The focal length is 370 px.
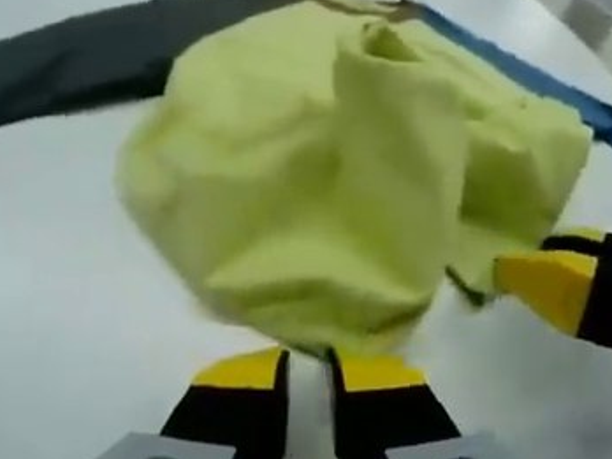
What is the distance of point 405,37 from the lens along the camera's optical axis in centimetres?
28.3

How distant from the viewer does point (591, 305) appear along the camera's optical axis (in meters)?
0.104

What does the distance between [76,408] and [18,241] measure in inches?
2.99

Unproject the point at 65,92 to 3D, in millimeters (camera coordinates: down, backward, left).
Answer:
(-75, -171, 139)

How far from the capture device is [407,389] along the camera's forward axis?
86mm

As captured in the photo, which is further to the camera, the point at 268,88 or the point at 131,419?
the point at 268,88

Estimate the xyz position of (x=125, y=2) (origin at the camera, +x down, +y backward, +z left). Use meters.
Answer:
(-0.191, -0.250, 0.157)

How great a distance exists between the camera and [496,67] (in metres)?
0.302

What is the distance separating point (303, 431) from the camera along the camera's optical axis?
11.3 centimetres

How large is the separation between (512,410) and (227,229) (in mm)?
139

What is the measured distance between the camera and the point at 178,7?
25.0cm

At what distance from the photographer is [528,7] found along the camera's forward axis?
0.561m

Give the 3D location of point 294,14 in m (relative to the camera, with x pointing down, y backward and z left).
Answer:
(-0.174, -0.269, 0.009)

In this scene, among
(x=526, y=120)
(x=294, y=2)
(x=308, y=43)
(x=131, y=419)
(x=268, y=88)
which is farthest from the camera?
(x=294, y=2)

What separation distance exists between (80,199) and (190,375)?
0.300 ft

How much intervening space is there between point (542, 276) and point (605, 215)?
0.164 meters

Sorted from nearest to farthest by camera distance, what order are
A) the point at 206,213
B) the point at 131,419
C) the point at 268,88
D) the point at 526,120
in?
1. the point at 131,419
2. the point at 206,213
3. the point at 526,120
4. the point at 268,88

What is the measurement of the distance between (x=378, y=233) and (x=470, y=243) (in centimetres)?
6.7

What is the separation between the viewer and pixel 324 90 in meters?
0.212

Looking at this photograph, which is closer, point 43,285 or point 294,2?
point 43,285

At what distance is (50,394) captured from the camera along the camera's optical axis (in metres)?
0.098

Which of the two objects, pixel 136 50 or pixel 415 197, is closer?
pixel 415 197

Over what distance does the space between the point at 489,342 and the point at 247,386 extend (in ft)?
0.361
